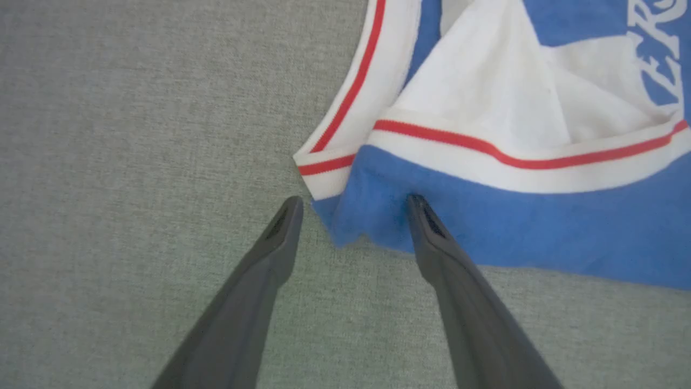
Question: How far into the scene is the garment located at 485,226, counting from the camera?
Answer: roughly 10.9 centimetres

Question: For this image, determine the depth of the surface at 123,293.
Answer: roughly 11.8 centimetres

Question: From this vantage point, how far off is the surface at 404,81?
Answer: roughly 12.4 centimetres

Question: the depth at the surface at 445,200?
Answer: roughly 10.4 centimetres

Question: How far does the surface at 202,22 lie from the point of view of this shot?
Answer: roughly 12.9 centimetres

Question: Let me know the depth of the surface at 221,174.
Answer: roughly 12.1 centimetres

